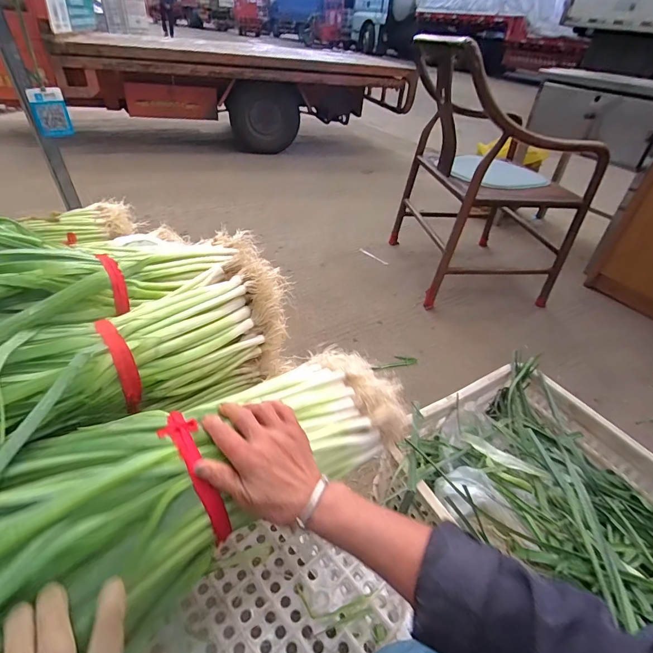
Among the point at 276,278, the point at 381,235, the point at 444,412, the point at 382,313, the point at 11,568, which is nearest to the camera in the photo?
the point at 11,568

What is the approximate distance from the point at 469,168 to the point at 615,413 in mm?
963

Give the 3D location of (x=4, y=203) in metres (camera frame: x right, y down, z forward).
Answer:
(-1.490, -0.566, 1.769)

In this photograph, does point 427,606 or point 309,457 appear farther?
point 309,457

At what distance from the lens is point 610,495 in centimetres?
62.4

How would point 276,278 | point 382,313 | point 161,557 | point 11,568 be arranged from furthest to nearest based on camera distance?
point 382,313, point 276,278, point 161,557, point 11,568

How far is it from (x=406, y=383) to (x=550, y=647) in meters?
1.030

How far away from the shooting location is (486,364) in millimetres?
1312

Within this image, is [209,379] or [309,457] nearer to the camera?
[309,457]

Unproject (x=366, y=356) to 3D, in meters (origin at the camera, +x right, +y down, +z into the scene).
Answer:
(0.138, 0.102, 1.303)

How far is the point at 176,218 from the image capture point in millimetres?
2029

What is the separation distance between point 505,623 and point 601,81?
8.072ft

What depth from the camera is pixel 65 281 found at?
495 millimetres

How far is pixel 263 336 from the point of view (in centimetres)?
59.3

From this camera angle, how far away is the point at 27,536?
0.965 ft

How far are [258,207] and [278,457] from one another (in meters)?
1.927

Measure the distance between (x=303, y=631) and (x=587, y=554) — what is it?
1.352 ft

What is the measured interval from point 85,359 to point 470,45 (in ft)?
4.147

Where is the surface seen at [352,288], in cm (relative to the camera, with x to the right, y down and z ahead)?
(11.2, -16.2, 164.9)

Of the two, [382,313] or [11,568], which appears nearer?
[11,568]

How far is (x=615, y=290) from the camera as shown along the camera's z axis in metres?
1.764

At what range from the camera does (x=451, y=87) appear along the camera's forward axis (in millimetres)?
1285

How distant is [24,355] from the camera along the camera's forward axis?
0.414 metres
